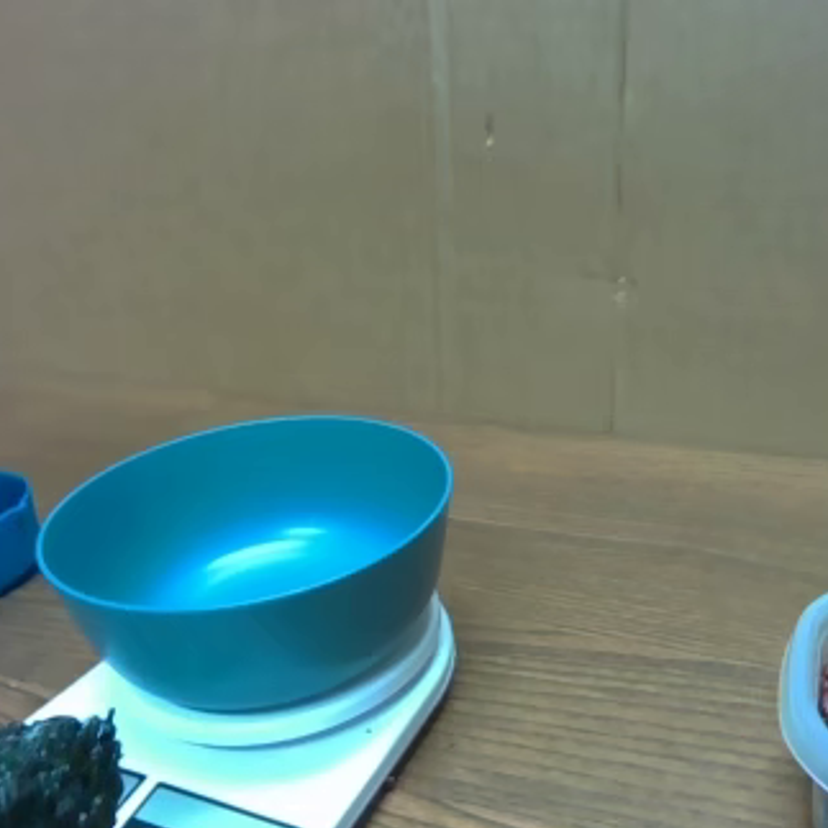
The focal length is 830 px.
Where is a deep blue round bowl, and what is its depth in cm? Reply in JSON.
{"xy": [237, 554], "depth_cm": 41.8}
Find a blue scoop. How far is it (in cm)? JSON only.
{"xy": [3, 524], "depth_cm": 45.3}
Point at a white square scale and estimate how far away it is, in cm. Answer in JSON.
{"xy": [247, 795], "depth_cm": 30.7}
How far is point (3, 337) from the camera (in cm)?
85.8
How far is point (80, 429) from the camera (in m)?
0.71
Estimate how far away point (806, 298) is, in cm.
57.4
